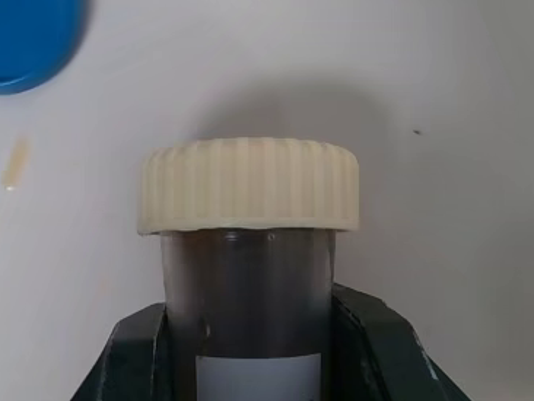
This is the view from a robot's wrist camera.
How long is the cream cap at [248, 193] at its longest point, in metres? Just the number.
0.03
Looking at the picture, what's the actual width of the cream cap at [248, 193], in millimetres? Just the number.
12
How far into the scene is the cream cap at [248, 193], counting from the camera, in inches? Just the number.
3
